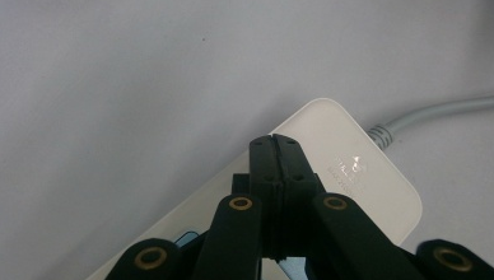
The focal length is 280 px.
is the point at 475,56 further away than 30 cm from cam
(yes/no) no
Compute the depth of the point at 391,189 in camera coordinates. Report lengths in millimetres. 118 mm
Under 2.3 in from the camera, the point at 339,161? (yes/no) no
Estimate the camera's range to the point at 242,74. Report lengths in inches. 6.1 in
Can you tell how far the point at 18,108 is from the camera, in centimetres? 13.4 cm
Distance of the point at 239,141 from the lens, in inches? 5.7 in
